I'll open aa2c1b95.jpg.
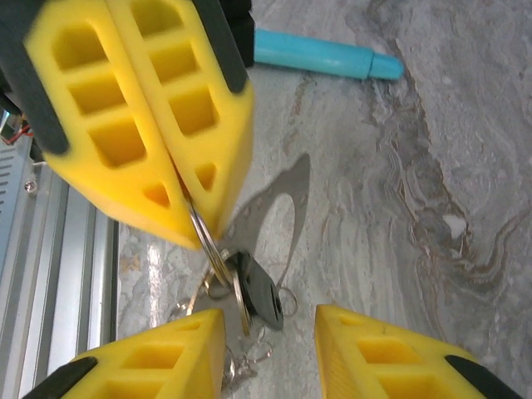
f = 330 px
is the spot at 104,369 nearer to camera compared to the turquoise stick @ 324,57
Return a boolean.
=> True
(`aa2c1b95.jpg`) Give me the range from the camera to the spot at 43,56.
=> 0.072 m.
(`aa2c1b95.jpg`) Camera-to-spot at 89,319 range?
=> 0.257 m.
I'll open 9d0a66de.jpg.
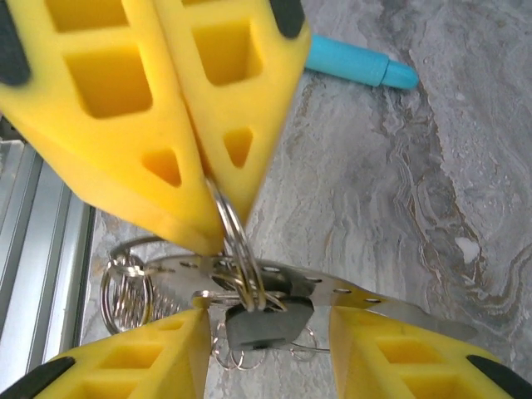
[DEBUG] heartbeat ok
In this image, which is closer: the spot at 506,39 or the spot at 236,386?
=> The spot at 236,386.
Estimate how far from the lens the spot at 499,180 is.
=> 0.291 m.
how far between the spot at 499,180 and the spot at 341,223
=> 0.157 m.
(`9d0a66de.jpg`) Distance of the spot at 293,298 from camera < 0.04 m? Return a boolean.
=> False
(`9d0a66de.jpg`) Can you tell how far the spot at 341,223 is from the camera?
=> 0.263 m.
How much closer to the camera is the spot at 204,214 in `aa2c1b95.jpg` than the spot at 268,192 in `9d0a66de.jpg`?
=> 0.198 m.
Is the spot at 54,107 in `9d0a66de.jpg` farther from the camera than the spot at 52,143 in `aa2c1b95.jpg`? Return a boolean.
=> False
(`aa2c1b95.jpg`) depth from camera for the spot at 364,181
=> 0.303 m.
